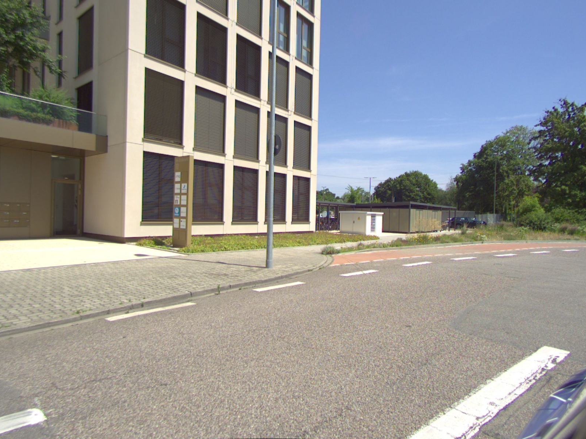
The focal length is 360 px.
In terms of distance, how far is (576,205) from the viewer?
37834mm

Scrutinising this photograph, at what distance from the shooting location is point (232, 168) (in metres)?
19.5

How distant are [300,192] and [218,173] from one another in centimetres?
722

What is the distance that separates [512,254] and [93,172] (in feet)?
61.4

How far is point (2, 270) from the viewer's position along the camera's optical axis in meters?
7.90

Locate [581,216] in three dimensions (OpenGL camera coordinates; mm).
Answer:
(27400, 285, -36634)

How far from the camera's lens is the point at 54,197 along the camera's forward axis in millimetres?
19547

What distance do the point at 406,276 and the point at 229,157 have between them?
1264 centimetres

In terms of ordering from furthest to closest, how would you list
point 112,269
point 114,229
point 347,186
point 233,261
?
1. point 347,186
2. point 114,229
3. point 233,261
4. point 112,269

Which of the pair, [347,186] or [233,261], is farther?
[347,186]

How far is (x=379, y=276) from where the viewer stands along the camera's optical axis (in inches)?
371

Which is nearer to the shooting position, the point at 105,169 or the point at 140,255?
the point at 140,255

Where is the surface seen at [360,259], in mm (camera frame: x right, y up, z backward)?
(2341, -1330, -12841)

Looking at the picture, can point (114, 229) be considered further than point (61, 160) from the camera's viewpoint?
No

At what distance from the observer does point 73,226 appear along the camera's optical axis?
17870mm

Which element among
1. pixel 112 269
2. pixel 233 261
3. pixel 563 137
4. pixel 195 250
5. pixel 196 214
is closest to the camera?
pixel 112 269

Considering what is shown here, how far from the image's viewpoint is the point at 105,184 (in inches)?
621

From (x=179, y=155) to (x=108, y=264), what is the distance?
5930mm

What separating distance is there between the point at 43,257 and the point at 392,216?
29.5m

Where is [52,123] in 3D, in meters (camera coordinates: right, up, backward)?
(-10.33, 3.98, -14.90)

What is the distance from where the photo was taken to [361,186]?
59482mm

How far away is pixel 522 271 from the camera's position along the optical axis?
10.4m

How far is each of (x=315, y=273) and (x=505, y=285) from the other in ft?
14.1
